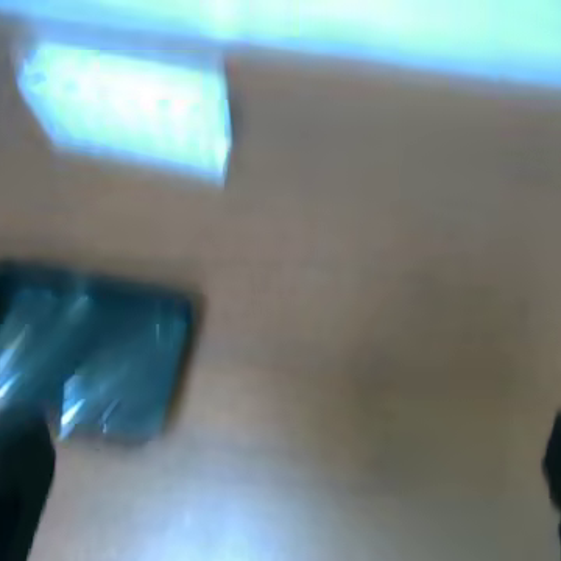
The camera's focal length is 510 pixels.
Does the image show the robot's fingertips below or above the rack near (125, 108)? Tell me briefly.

The robot's fingertips appear below the rack near (125, 108) in the image.

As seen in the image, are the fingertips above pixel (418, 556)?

Yes.

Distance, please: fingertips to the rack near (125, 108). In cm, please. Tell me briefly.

42.3 centimetres, roughly.

